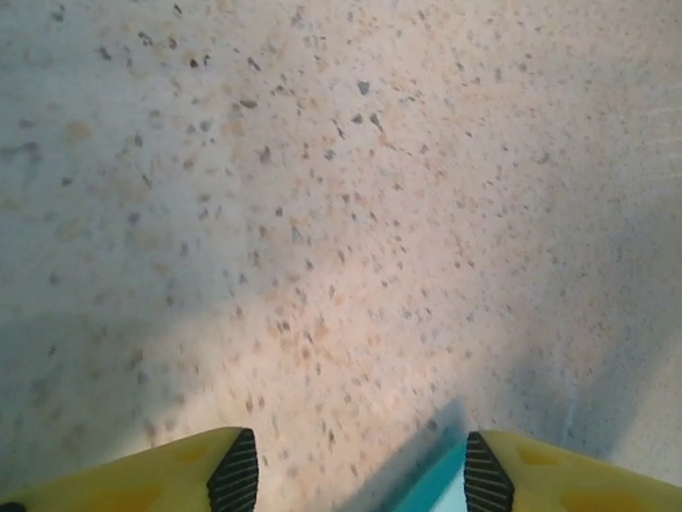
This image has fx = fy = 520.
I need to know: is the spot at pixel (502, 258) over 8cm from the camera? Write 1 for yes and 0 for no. 1
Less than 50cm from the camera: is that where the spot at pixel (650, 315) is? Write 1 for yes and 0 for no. 1
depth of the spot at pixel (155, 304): ~10.0cm.
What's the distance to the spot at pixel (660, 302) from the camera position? ~33.6cm.
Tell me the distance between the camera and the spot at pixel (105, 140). ~9.3cm.
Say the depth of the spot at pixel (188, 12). ~10.4cm.
